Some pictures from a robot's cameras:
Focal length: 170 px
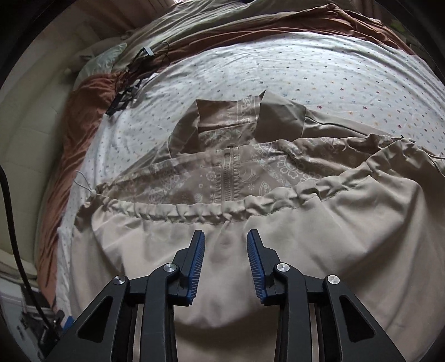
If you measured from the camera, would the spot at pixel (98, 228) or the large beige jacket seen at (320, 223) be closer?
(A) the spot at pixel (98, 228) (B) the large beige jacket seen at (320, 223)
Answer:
B
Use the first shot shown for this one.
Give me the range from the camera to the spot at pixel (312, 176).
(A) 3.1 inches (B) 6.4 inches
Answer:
B
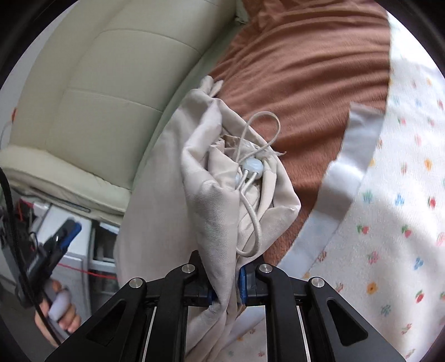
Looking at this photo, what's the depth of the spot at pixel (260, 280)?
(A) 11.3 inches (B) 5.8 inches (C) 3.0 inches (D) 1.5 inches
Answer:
C
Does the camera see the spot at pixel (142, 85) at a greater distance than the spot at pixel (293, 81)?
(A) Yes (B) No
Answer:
A
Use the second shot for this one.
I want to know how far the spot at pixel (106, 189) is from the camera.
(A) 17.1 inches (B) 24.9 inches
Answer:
A
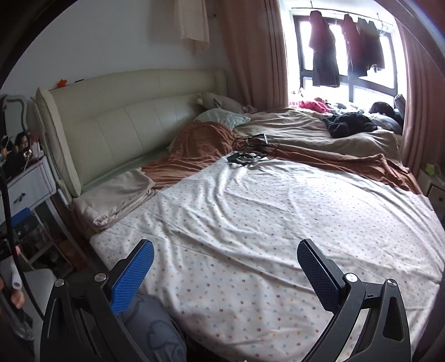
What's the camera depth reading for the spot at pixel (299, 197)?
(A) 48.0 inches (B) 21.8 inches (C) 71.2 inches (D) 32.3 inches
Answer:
B
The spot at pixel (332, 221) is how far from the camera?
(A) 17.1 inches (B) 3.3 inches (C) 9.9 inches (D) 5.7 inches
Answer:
A
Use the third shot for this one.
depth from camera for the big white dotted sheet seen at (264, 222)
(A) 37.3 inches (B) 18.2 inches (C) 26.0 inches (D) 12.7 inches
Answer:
B
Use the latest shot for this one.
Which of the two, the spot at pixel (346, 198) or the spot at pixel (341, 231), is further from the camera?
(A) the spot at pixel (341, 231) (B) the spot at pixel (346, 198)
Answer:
B
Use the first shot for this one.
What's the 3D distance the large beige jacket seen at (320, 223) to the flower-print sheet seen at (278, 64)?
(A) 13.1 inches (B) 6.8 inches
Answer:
A
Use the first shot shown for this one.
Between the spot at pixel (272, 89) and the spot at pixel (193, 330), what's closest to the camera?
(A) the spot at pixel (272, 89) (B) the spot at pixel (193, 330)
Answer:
B
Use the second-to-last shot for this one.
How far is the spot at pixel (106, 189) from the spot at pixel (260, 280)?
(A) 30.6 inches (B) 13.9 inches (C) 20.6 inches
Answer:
C
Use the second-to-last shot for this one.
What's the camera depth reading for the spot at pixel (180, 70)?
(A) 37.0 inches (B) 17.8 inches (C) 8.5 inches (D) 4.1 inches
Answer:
B
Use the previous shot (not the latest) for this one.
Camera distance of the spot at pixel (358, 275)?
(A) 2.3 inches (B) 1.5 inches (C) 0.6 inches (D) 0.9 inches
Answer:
A
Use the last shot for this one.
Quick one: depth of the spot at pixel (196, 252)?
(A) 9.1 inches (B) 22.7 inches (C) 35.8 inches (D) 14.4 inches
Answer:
D
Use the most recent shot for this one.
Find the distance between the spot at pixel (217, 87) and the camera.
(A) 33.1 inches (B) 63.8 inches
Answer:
B
